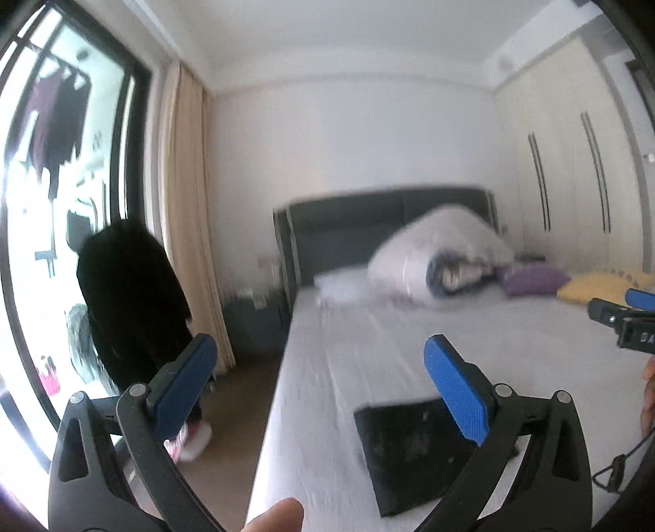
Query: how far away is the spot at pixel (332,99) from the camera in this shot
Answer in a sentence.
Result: The depth is 2.06 m.
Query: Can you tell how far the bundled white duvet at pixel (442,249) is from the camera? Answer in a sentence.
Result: That's 1.01 m.
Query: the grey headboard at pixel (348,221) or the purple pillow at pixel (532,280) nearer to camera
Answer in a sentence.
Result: The purple pillow is nearer.
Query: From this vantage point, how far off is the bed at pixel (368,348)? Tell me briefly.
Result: Estimated at 0.79 m.
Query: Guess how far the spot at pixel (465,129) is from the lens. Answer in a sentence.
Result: It's about 2.16 m away.
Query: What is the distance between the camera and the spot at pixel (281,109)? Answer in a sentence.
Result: The depth is 2.04 m.
